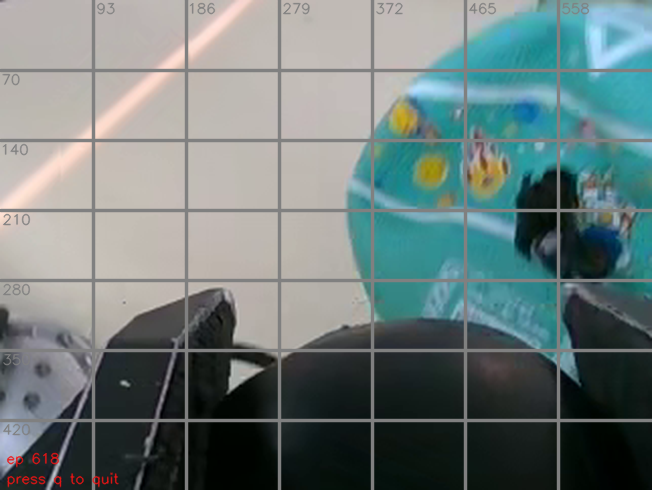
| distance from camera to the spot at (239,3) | 66 cm. |
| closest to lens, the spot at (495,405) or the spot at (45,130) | The spot at (495,405). |
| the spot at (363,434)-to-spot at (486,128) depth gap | 22 cm. |
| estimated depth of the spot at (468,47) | 29 cm. |
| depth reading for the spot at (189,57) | 60 cm. |
